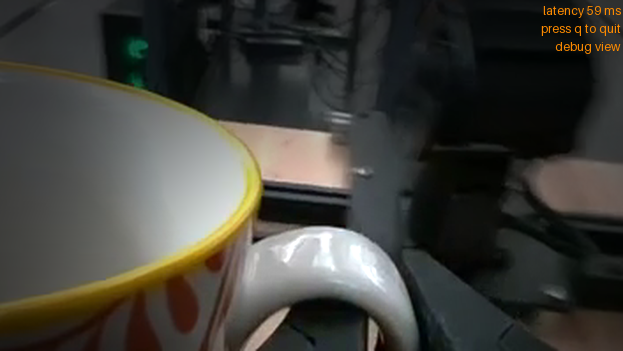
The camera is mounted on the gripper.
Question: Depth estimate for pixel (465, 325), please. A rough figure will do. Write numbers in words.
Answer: seven centimetres

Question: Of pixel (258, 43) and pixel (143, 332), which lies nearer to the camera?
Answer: pixel (143, 332)

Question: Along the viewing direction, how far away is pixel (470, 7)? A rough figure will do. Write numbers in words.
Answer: twenty-seven centimetres

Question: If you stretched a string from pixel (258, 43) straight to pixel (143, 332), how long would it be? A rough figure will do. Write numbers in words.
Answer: two hundred fifty-eight centimetres

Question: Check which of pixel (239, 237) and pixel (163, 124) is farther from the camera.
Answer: pixel (163, 124)

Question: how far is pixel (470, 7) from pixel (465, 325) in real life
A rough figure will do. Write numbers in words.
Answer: twenty-two centimetres

